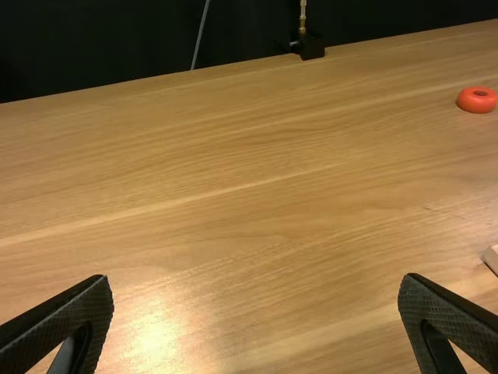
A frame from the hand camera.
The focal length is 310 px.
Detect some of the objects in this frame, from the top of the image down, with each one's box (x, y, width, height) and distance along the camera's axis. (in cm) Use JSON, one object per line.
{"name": "black clamp", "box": [290, 34, 35, 27], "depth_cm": 55.8}
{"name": "red ring", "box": [457, 86, 41, 28], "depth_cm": 38.1}

